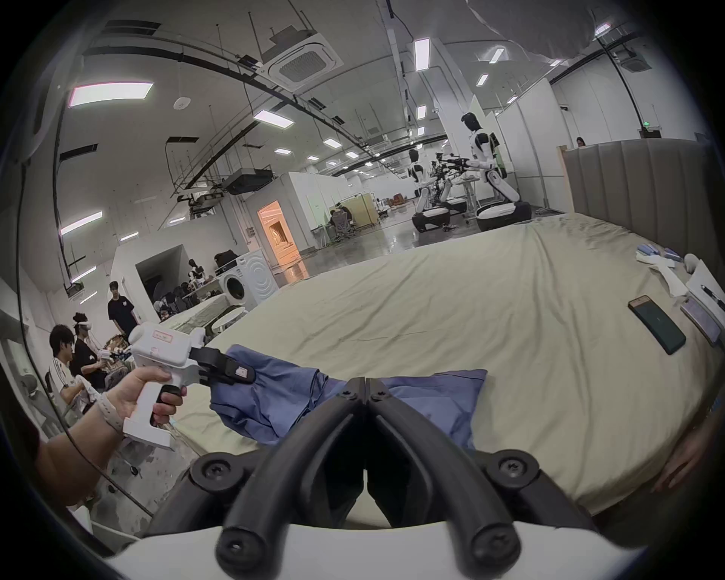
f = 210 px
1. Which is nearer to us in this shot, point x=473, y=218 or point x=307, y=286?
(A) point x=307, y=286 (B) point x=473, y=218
(A)
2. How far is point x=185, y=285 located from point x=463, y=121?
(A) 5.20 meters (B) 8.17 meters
(B)
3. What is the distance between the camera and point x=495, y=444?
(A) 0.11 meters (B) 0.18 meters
(B)
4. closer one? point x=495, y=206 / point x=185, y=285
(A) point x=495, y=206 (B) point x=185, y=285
(A)
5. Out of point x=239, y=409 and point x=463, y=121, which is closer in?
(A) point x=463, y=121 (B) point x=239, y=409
(B)
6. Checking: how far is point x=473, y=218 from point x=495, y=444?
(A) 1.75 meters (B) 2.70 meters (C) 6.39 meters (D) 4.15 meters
(D)
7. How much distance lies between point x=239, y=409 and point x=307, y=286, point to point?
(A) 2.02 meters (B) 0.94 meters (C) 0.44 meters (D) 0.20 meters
(B)
